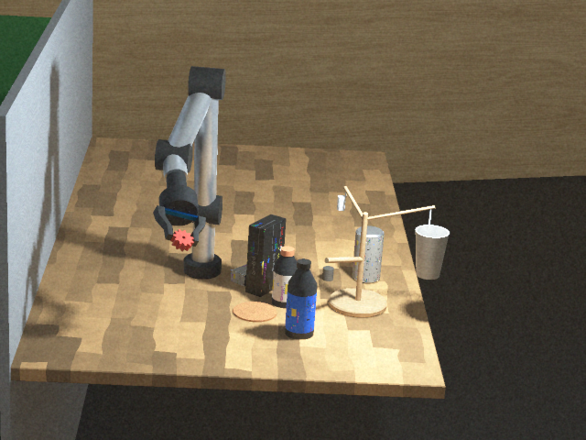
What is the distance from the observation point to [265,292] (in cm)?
317.6

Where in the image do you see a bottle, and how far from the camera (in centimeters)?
(301, 302), 294.2 centimeters

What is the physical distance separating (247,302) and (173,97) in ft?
9.387

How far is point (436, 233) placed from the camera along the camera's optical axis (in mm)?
3057

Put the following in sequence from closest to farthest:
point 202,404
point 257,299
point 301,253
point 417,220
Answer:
1. point 257,299
2. point 301,253
3. point 202,404
4. point 417,220

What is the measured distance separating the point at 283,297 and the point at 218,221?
24.0 cm

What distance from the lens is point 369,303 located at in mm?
3131

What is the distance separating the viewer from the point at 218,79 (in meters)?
3.022

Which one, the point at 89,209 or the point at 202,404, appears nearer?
the point at 89,209

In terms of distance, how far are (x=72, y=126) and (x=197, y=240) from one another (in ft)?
2.897

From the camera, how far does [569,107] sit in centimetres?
640.6

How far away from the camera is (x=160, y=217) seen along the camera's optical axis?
2900 millimetres

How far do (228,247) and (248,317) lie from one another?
39.8 centimetres

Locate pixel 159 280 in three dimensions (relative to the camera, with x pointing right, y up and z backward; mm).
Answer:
(-306, -140, -3210)

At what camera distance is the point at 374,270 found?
10.683 feet

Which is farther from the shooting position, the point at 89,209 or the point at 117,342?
the point at 89,209

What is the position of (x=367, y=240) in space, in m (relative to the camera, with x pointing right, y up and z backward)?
(0.172, -0.047, -3.224)

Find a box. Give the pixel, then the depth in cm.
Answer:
(264, 253), 312.5 cm

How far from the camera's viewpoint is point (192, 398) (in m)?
4.355
